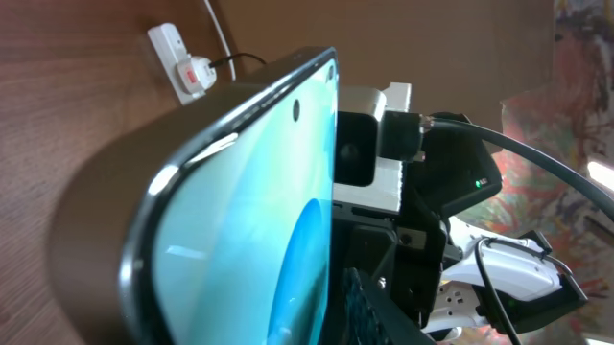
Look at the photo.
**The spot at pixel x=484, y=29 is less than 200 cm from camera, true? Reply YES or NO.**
YES

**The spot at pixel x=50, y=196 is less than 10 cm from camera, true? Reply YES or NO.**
NO

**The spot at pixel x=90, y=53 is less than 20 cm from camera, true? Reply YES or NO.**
NO

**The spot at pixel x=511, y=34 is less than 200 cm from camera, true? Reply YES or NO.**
YES

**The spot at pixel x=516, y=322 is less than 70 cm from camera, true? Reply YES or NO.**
YES

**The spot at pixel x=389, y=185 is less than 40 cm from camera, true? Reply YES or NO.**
YES

